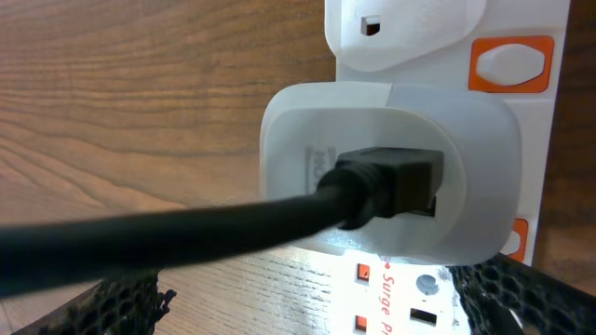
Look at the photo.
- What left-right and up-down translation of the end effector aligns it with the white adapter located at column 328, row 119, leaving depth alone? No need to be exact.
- I'd say 1 centimetre right and 5 centimetres up.
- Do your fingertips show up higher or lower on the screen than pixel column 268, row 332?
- The fingertips are higher in the frame.
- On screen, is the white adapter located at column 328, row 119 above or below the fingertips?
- The white adapter located at column 328, row 119 appears above the fingertips in the photo.
